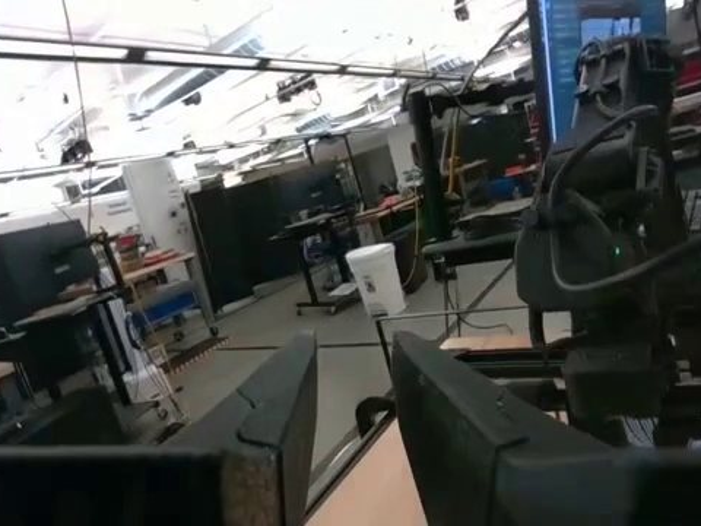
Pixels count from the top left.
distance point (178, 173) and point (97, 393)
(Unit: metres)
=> 3.36
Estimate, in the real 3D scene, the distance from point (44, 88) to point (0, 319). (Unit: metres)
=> 2.64
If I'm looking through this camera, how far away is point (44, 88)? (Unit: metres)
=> 4.22
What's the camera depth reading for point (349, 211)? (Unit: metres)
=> 4.68
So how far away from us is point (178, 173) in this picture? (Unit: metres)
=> 5.09
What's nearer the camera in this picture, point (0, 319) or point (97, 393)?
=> point (97, 393)
